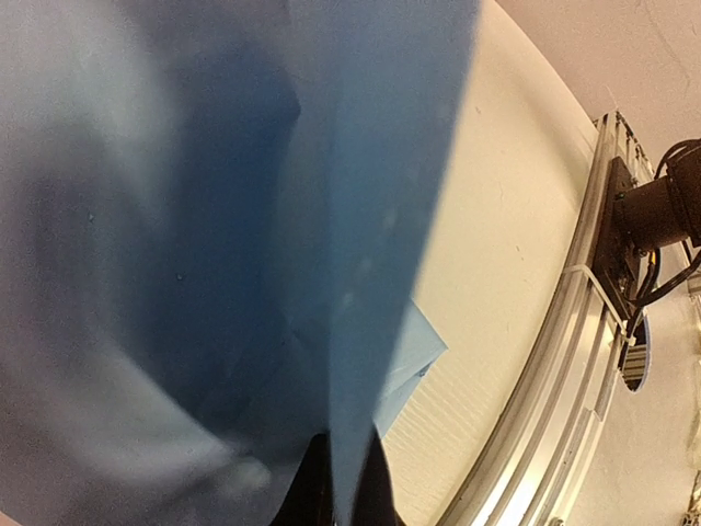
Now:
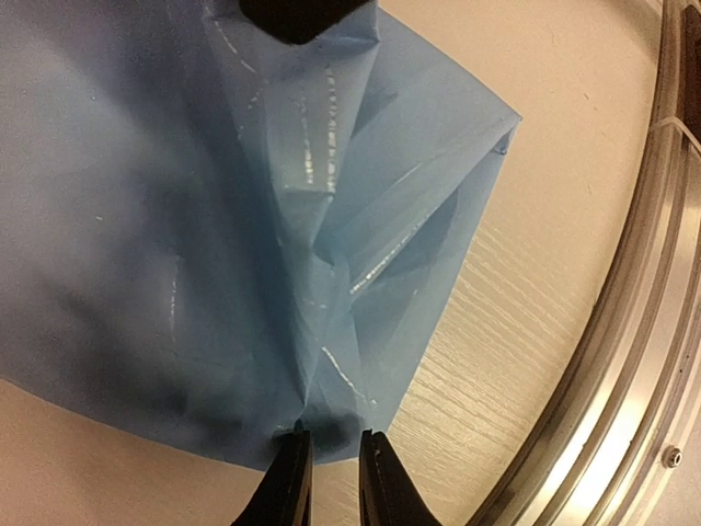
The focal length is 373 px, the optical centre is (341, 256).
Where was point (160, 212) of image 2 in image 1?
[182, 321]
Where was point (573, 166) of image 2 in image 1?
[498, 308]
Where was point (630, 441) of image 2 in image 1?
[523, 514]
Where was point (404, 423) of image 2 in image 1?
hidden
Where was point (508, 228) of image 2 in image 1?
[445, 358]
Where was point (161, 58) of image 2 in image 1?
[190, 167]
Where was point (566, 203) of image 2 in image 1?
[489, 338]
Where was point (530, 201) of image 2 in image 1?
[463, 337]
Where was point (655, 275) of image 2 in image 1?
[549, 393]
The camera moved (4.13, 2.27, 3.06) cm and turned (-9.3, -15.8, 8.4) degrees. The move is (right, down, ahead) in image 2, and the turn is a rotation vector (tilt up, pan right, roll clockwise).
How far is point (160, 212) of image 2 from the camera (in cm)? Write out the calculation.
In image 1: (182, 321)
Lens distortion: too large to triangulate
Depth ≈ 11.4 cm
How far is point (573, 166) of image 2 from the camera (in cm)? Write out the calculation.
In image 1: (498, 308)
Lens distortion: too large to triangulate
Depth ≈ 14.3 cm
